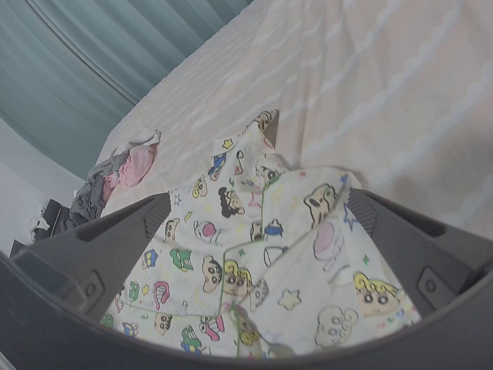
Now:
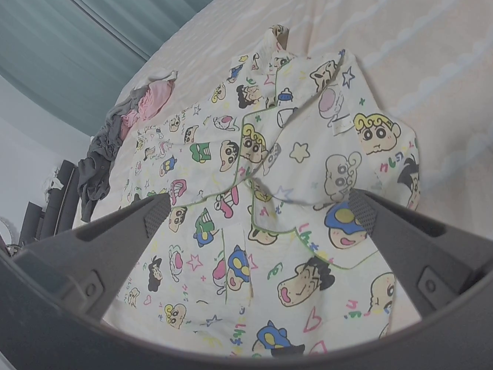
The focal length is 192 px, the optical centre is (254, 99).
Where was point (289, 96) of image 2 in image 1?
[278, 230]
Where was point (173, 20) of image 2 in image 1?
[161, 63]
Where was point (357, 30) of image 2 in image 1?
[363, 132]
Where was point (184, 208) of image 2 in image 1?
[168, 315]
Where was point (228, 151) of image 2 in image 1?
[211, 270]
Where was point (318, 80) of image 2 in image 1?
[314, 210]
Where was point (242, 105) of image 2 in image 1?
[225, 213]
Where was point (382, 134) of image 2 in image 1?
[383, 301]
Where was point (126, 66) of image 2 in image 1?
[113, 105]
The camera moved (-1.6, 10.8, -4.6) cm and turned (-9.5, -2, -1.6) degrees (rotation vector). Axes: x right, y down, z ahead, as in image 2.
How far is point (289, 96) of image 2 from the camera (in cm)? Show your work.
In image 1: (278, 230)
Lens distortion: too large to triangulate
Estimated depth ~ 24.0 cm
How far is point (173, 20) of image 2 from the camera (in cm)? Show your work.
In image 1: (161, 63)
Lens distortion: too large to triangulate
Estimated depth ~ 139.6 cm
